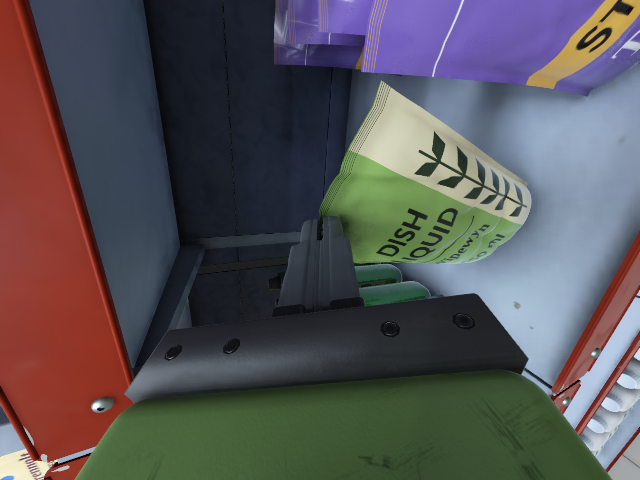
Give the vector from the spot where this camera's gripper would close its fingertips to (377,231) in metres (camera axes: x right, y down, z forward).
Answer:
(0.037, -0.003, 0.007)

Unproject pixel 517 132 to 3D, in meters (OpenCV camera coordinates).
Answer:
(0.185, -0.100, 0.212)

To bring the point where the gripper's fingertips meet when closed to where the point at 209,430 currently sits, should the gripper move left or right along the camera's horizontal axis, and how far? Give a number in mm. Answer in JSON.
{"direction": "left", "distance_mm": 25}

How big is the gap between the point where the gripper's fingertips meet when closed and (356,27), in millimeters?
157

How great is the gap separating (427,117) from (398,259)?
0.104 meters

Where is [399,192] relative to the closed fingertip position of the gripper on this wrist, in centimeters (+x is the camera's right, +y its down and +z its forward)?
(4.7, -2.7, -1.0)

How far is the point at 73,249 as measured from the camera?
105 millimetres

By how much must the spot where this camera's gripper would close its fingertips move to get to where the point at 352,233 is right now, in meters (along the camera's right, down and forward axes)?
(0.020, -0.002, 0.009)

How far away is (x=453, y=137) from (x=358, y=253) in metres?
0.098

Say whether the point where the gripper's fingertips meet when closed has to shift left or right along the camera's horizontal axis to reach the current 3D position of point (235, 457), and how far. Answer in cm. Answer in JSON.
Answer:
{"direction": "left", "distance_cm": 1.9}

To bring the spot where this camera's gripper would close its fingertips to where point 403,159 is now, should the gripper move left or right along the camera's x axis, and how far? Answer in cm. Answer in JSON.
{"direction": "right", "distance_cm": 4.5}

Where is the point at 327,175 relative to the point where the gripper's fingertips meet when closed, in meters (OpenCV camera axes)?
(0.013, -0.140, 0.349)

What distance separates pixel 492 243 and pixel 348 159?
0.165 m

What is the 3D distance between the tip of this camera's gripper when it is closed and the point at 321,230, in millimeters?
9

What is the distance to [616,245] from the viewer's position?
0.537 feet

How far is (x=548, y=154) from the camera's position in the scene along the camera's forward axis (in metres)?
0.194

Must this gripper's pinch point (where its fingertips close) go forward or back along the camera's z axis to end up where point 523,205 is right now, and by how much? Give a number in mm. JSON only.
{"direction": "forward", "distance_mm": 31}

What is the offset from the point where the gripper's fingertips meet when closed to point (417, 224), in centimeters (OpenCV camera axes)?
(6.5, -0.8, 0.5)

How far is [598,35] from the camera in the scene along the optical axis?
12.4 cm

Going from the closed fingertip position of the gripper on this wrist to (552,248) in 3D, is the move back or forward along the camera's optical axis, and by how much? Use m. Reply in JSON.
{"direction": "forward", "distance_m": 0.042}
